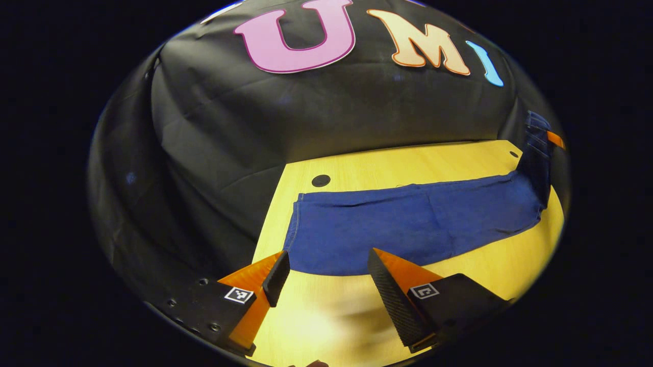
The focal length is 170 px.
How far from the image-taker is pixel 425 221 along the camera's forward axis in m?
0.27

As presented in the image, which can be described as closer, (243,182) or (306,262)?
(306,262)

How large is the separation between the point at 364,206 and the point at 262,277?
0.29 m

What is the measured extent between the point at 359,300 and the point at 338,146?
46.7 cm

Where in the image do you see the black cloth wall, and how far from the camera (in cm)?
(306, 128), 45.1 cm

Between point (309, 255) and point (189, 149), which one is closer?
point (309, 255)

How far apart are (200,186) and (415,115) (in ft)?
2.73

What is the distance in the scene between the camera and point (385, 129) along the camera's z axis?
1.476ft

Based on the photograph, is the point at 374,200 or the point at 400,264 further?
the point at 374,200

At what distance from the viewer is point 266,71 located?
30.8cm

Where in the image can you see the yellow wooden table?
(498, 266)

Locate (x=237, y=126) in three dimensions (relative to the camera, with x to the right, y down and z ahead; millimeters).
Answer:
(-273, -211, 421)

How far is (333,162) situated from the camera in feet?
1.73

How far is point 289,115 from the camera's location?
41.8 centimetres

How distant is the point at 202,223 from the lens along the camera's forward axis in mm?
498

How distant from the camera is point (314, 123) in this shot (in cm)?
44.0

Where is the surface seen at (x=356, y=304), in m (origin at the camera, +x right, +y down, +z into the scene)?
(0.047, 0.210, 0.191)

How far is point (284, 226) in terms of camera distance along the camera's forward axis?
0.36m

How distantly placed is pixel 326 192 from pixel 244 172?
0.34 metres
